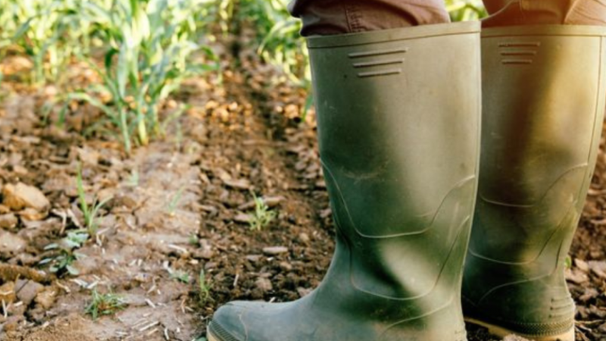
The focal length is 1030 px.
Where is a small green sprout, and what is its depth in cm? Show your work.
Pixel: (89, 209)
Edge pixels: (78, 165), (95, 233)
Span in the image = √((95 - 78)² + (233 - 165)²) = 70 px
Real span ≈ 11.0 cm
Depth = focal length × real span / span in the image = 1030 × 11.0 / 70 = 161.9 cm
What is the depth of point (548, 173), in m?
1.286
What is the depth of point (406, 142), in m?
1.162
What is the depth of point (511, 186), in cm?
129.8
